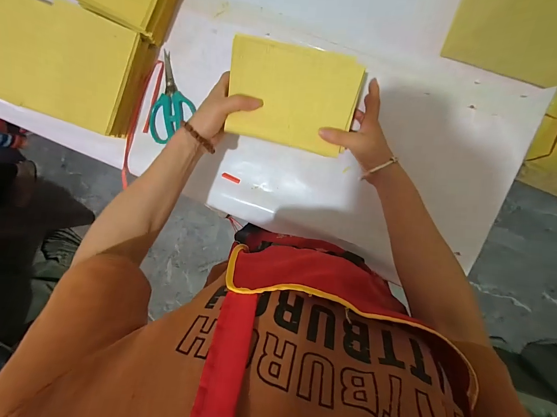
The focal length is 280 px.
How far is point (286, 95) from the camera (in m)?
0.369
